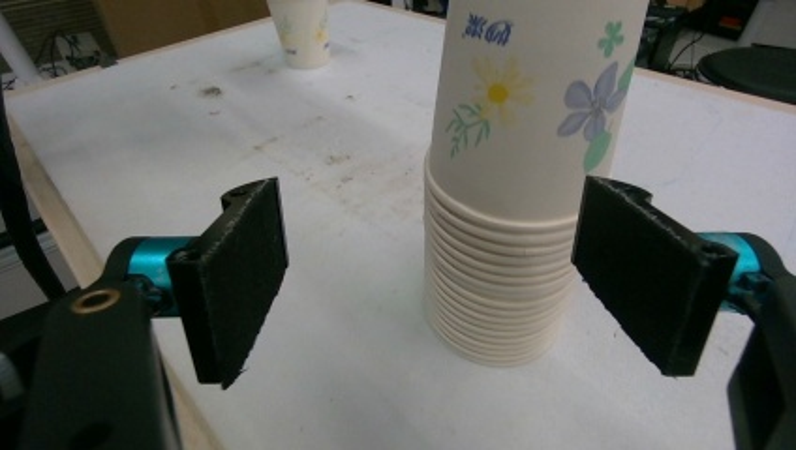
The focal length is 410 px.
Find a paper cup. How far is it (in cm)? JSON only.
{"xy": [297, 30], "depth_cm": 44.9}
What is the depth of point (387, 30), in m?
0.566
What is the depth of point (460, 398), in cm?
18.8
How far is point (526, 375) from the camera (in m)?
0.195
